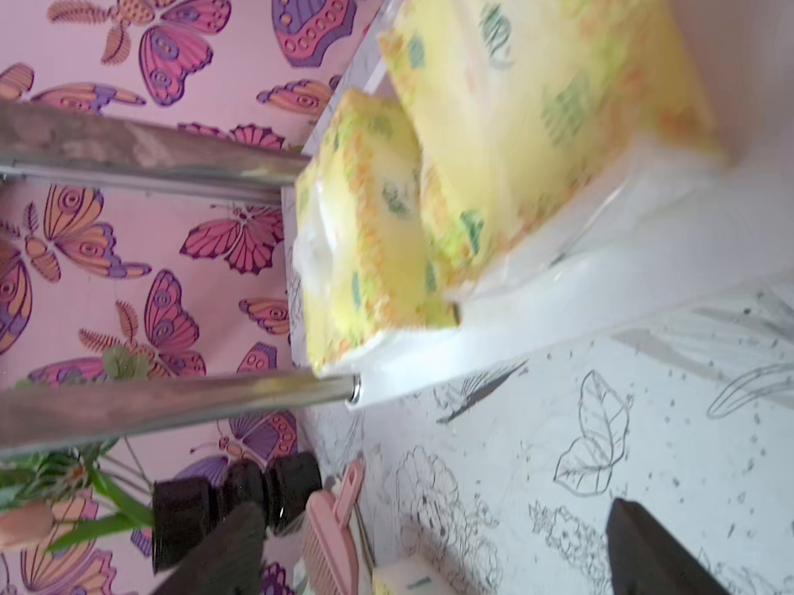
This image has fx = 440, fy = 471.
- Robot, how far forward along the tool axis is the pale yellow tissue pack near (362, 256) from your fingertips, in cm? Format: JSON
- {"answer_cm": 12.5}
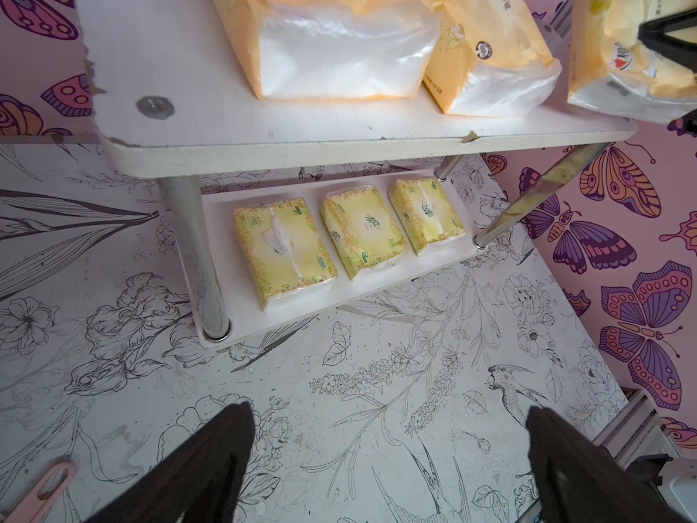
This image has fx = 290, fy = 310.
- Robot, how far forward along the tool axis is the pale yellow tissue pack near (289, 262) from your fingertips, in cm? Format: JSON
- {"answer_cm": 25.0}
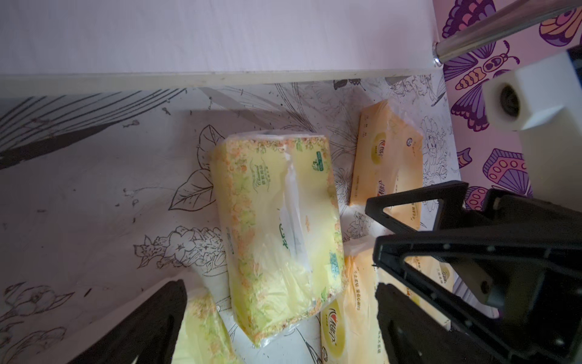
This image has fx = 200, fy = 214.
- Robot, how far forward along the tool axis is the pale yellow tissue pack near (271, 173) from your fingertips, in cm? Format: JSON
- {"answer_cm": 5.5}
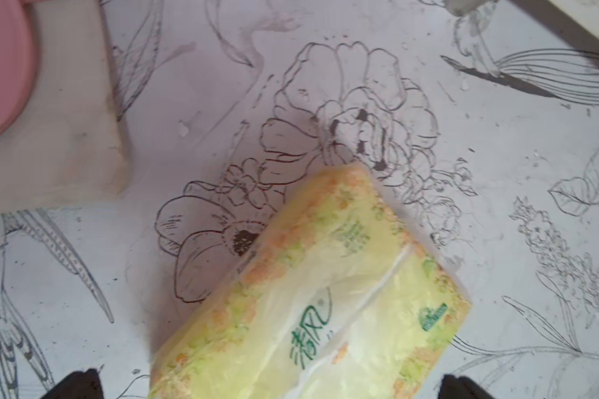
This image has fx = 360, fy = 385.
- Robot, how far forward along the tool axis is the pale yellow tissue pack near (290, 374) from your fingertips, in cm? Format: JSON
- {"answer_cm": 3.8}
